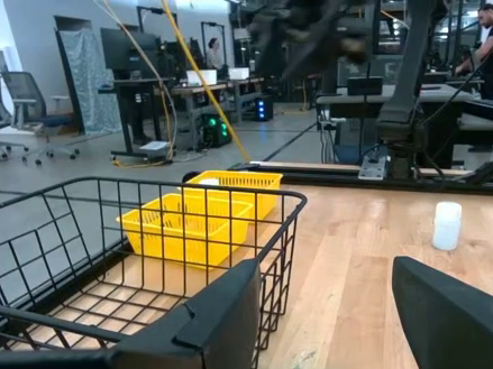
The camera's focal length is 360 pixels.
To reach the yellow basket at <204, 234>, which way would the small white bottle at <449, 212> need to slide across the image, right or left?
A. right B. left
B. left
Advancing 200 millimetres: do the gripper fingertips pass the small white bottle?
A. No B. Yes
A. No
